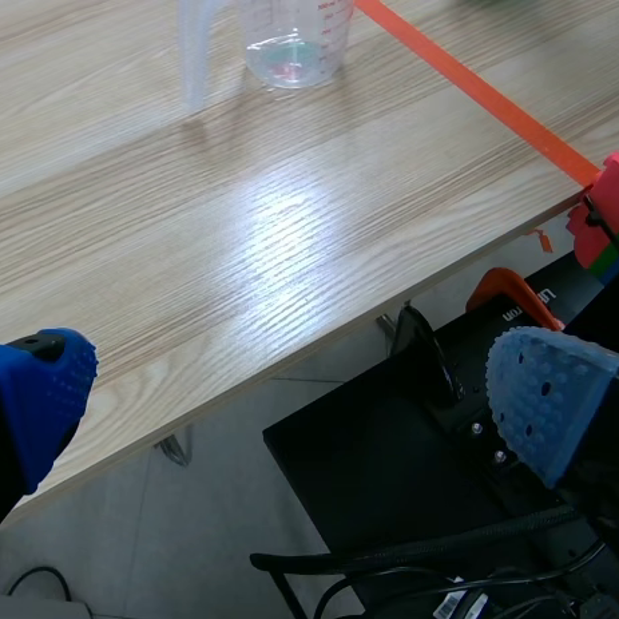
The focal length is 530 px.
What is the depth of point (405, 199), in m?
0.331
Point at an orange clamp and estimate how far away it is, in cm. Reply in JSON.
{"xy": [515, 293], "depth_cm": 52.7}
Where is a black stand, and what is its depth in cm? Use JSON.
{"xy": [421, 469], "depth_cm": 47.1}
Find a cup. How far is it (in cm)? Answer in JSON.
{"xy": [294, 38], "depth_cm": 34.6}
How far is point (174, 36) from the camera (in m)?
0.427
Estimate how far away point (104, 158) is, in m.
0.364
